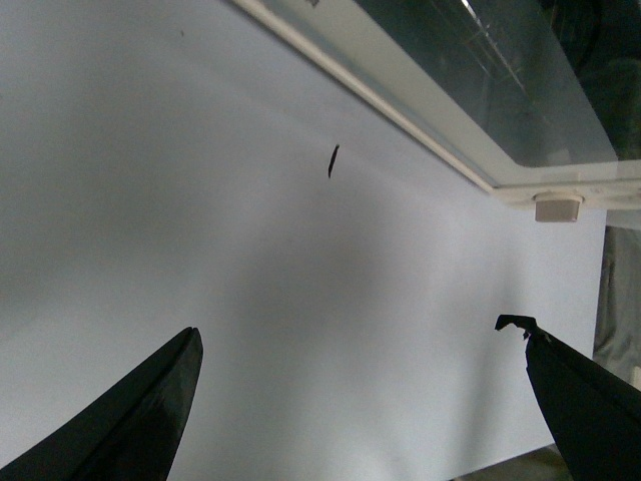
depth from camera for point x=150, y=258
(Unit: mm) No need to be exact. -> 171 millimetres.
depth from camera for point x=276, y=277
(Unit: mm) No need to be exact. -> 216 millimetres.
depth from camera for point x=394, y=373
(Unit: mm) No need to be exact. -> 295 millimetres.
depth from camera for point x=239, y=228
(Unit: mm) No need to be exact. -> 200 millimetres.
depth from camera for point x=470, y=270
(Unit: mm) No need to be exact. -> 370 millimetres.
